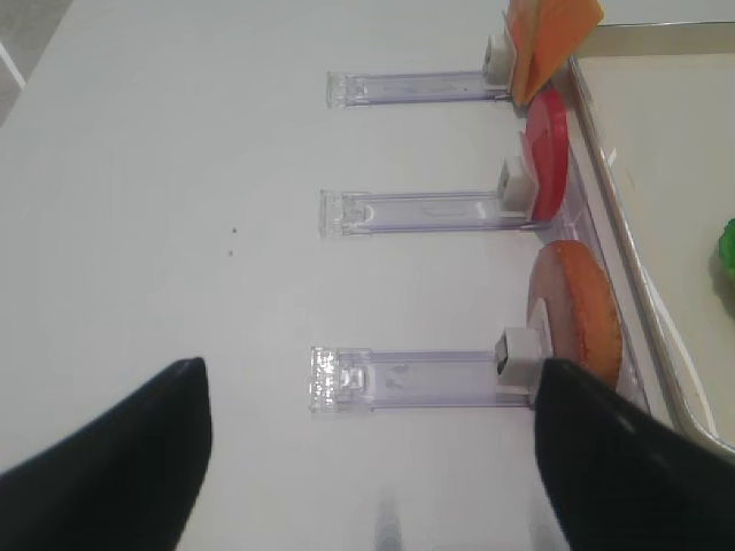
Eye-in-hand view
| pixel (574,449)/pixel (555,62) closer to camera | pixel (574,449) |
| pixel (93,367) to pixel (578,52) dist | 45.5 cm |
| farther target (pixel (209,231), pixel (578,52)) | pixel (578,52) |
| pixel (605,183) depth (from camera) | 40.0 cm |
| pixel (605,183) to pixel (574,449) dist | 33.8 cm |
| closer to camera (pixel (691,475) vs pixel (93,367)) | pixel (691,475) |
| 3D dist pixel (555,62) to pixel (691,475) | 39.3 cm |
